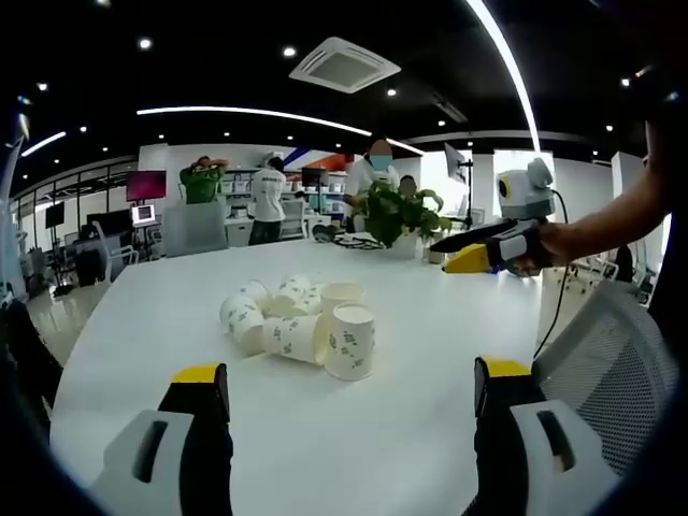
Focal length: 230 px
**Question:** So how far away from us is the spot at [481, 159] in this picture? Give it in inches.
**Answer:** The depth is 192.9 inches.

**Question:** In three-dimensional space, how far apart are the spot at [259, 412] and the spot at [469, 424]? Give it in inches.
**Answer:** I get 9.3 inches.

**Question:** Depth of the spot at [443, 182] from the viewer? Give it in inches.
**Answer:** Maybe 211.9 inches.

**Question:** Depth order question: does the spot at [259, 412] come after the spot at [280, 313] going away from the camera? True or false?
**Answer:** false

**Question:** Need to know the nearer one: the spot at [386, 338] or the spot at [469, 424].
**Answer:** The closer one is the spot at [469, 424].

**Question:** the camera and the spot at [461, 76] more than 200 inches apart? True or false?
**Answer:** false

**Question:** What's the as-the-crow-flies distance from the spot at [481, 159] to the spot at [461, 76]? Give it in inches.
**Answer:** Just about 126.9 inches.

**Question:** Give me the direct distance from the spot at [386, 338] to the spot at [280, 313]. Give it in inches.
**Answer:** It's about 8.1 inches.

